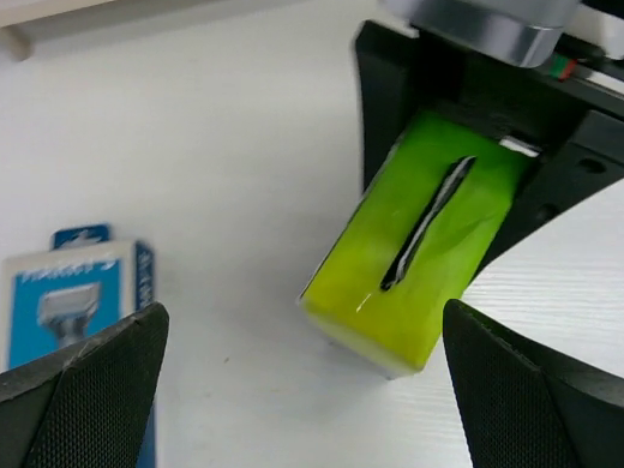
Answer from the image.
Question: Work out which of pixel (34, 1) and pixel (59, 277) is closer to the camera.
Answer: pixel (59, 277)

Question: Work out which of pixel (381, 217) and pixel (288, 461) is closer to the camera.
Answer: pixel (381, 217)

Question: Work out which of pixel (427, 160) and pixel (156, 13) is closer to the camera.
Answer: pixel (427, 160)

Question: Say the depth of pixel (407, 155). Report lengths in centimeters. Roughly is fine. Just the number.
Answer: 19

